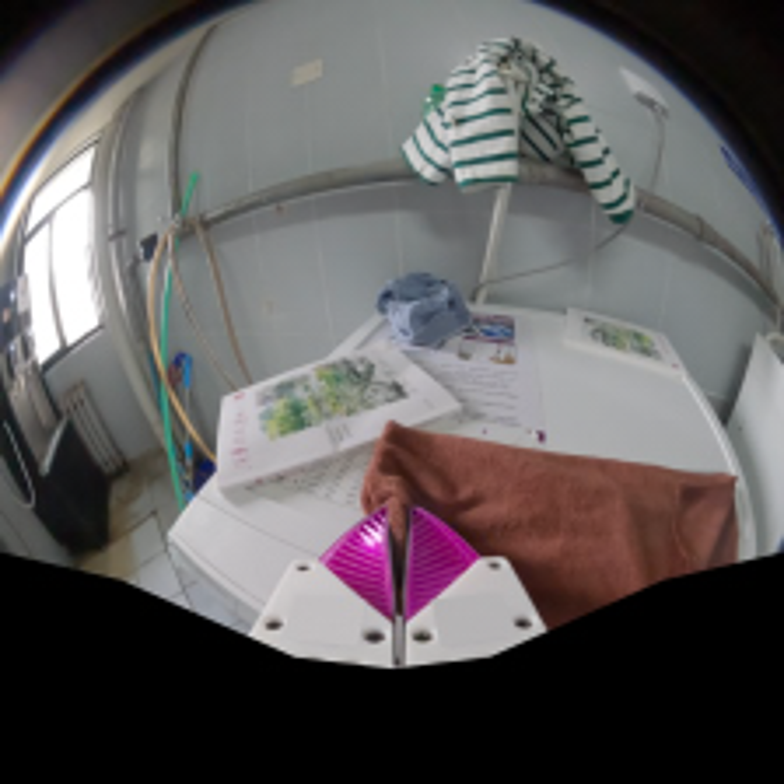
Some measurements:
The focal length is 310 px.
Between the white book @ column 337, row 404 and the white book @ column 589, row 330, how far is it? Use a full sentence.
The direct distance between the white book @ column 589, row 330 and the white book @ column 337, row 404 works out to 42.5cm.
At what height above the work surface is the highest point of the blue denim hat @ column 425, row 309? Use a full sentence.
Measured up from the work surface, the highest point of the blue denim hat @ column 425, row 309 is at 5.5cm.
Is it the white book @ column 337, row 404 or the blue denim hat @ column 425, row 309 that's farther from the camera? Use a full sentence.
From the camera's viewpoint, the farther of the white book @ column 337, row 404 and the blue denim hat @ column 425, row 309 is the blue denim hat.
